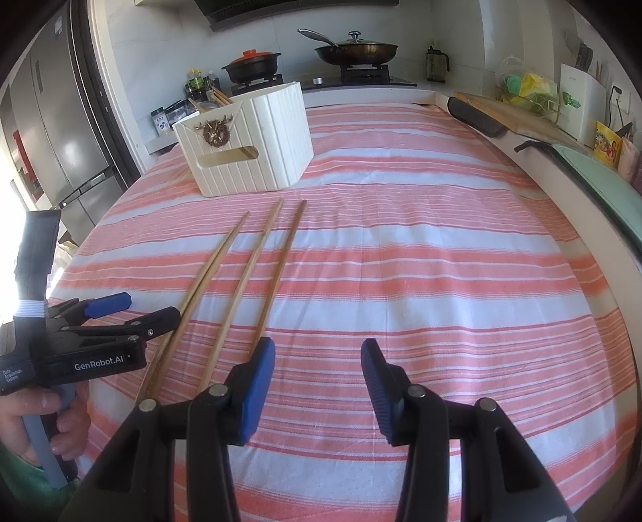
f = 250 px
What's the camera depth reading for point (x=338, y=269)?
=> 19.8 centimeters
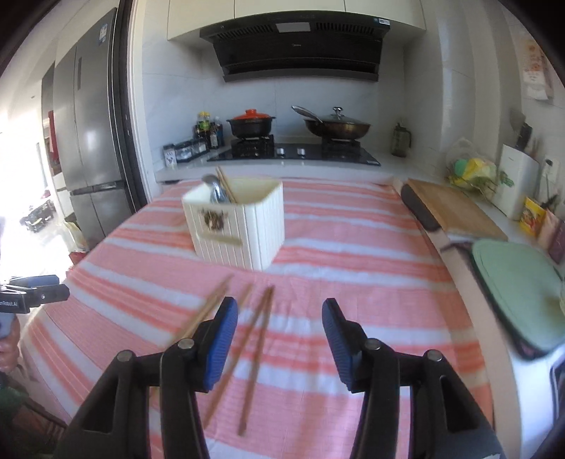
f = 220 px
What's the camera depth reading for point (x=170, y=245)?
=> 45.0 centimeters
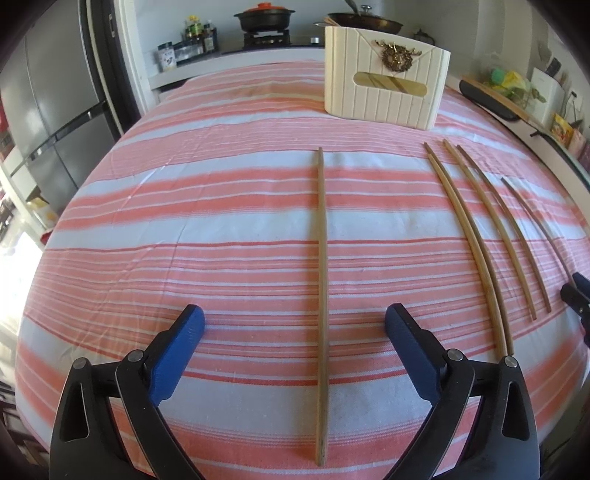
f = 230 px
What's the camera depth reading for point (x=364, y=421)?
=> 7.6 centimeters
